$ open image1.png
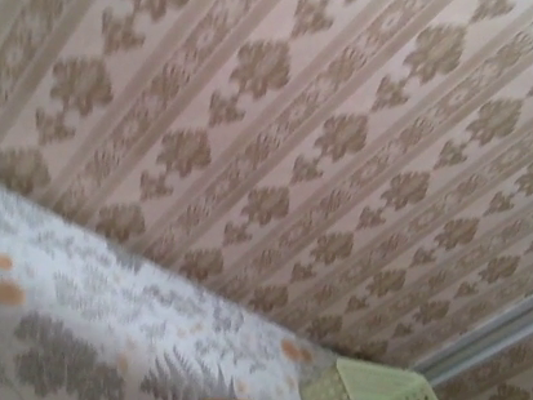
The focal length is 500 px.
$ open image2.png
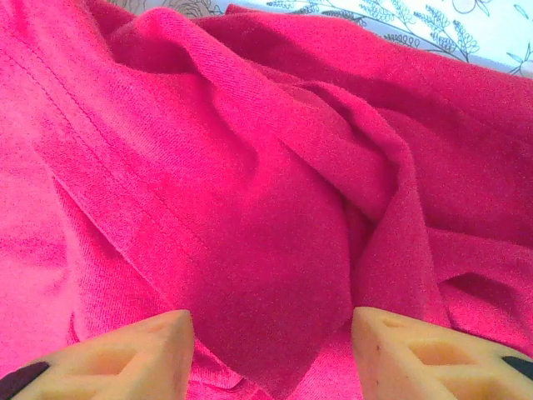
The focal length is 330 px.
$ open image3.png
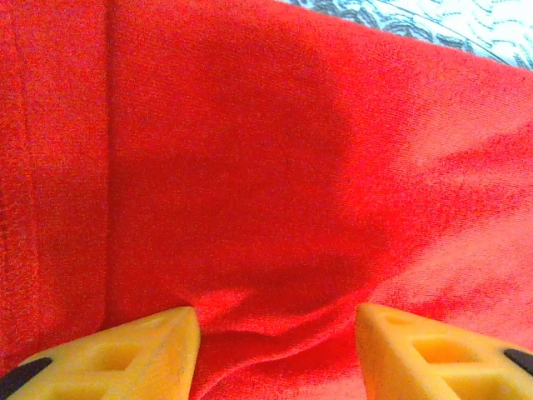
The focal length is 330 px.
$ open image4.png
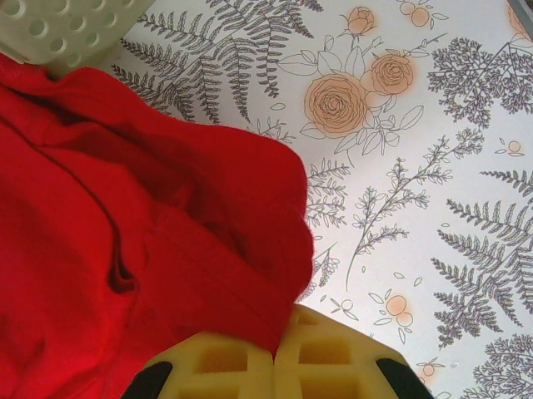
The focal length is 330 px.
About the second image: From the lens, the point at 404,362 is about 62mm away.
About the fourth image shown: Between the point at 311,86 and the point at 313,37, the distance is 32mm.
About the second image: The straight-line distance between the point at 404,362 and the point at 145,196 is 88mm.
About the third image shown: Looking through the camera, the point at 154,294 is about 87mm away.
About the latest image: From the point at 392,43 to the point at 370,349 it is 200mm.
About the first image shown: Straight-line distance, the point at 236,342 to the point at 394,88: 392mm.
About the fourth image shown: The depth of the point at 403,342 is 195mm.
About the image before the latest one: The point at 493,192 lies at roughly 110mm from the camera.
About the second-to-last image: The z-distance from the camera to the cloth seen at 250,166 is 91mm.
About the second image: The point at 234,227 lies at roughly 110mm from the camera.
